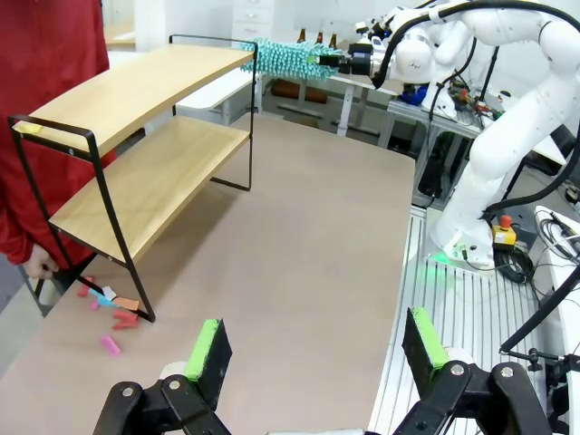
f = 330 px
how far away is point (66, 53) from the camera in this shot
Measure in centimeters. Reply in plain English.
Along the camera's viewing axis, point (66, 53) is 50.6 centimeters out.
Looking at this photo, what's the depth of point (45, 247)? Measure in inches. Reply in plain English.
Seen from the camera, point (45, 247) lies at a depth of 25.2 inches.
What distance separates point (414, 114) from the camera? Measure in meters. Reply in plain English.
Point (414, 114) appears at a camera distance of 1.781 meters.
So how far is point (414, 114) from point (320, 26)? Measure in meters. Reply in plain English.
A string stretched from point (414, 114) to point (320, 26) would measure 1.796 meters.
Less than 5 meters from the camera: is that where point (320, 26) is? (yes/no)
yes
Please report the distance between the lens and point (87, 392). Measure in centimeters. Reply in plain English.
Looking through the camera, point (87, 392) is about 40.4 centimeters away.
